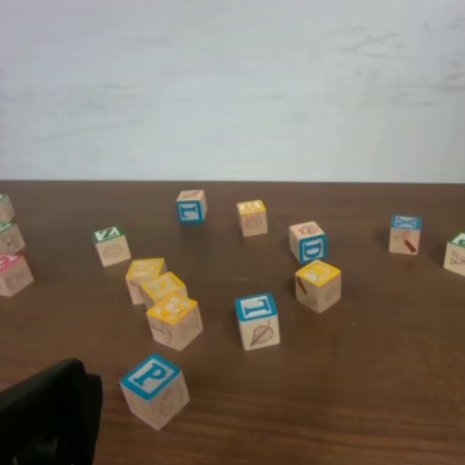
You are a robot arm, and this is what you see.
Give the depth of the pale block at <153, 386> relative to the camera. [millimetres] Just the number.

270

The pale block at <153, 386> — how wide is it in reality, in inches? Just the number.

1.6

